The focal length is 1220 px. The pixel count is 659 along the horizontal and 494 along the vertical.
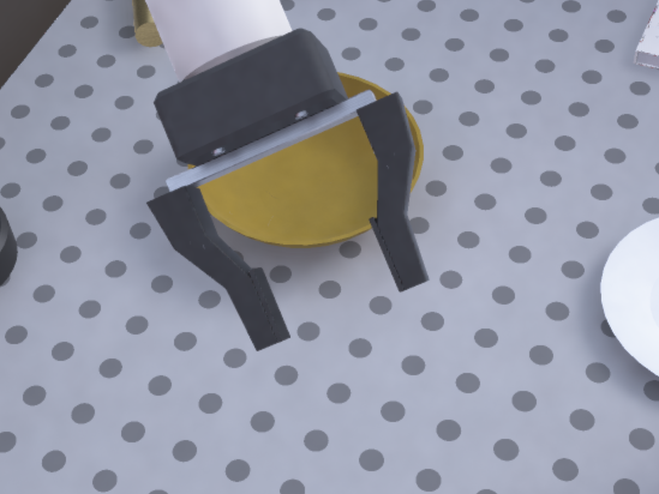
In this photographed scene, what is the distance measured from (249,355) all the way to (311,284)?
0.071 meters

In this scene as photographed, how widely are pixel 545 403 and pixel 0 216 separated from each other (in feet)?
1.303

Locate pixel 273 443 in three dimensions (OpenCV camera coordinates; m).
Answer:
(-0.036, 0.125, 0.774)

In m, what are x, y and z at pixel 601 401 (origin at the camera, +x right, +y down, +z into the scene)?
(0.173, 0.098, 0.782)

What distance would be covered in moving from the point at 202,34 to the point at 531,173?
1.613 ft

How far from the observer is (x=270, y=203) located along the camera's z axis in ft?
2.927

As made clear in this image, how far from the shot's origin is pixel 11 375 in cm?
81.4

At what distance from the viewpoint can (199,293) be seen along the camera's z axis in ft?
2.787

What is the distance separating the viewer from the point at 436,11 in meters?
1.018

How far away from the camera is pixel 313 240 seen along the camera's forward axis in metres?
0.858

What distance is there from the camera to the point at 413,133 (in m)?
0.881

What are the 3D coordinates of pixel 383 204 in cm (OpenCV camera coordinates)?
(2.0, -1.6, 45.8)

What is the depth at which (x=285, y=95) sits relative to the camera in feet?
1.461

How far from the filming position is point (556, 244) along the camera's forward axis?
2.827 ft

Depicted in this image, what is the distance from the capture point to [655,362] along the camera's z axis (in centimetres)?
78.3
